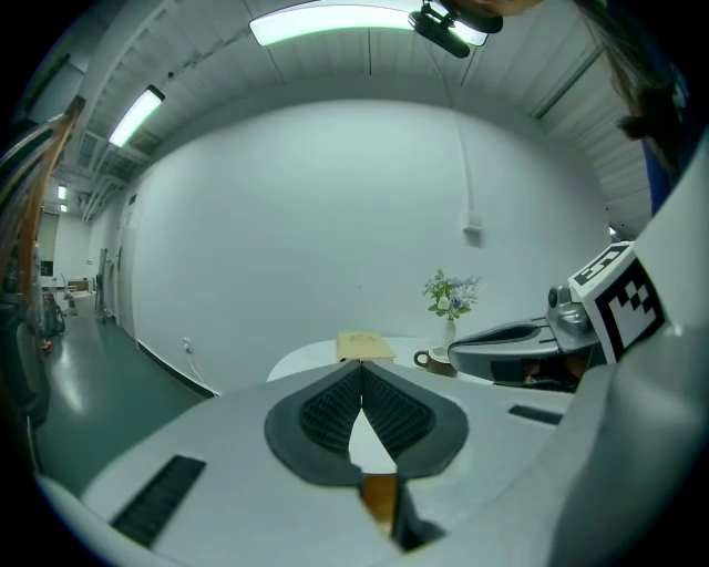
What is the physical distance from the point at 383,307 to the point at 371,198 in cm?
51.9

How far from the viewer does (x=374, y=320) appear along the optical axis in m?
0.755

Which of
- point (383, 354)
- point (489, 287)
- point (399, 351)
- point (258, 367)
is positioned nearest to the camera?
point (383, 354)

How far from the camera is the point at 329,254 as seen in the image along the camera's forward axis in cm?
76.7

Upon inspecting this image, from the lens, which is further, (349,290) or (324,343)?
(349,290)

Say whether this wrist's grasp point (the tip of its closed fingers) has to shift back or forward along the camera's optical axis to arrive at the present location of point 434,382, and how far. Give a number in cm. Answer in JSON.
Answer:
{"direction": "back", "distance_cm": 3.7}

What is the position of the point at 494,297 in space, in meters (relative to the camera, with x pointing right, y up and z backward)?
(0.700, -0.083, -0.711)

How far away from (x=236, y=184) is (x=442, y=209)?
1.184 metres

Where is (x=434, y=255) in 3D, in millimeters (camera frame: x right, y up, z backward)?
(361, 121, -734)

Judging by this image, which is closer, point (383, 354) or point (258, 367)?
point (383, 354)

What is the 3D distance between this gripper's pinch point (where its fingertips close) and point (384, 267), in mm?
661

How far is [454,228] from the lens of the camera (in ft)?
2.380

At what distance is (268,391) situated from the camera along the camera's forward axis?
6.6 cm

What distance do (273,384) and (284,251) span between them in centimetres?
80.4

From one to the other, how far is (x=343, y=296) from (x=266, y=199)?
2.200 feet

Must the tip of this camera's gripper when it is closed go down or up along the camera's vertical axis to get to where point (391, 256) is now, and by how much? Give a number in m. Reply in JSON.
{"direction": "up", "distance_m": 0.167}

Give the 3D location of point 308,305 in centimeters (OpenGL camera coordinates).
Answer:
(-23.3, -11.5, -77.6)

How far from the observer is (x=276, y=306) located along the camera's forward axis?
0.788 metres

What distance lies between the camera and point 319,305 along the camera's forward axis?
0.772m

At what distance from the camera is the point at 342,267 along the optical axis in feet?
2.504

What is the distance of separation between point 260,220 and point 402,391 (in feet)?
3.199

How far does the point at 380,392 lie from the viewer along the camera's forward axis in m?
0.086

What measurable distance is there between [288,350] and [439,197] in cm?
108.3

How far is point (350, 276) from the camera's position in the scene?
76.1 centimetres

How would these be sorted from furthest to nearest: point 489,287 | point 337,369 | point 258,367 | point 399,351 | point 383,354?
point 258,367 > point 489,287 > point 399,351 > point 383,354 > point 337,369

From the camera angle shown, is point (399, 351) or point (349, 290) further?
point (349, 290)

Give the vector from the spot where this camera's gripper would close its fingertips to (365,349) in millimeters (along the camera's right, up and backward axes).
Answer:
(15, -152, -370)
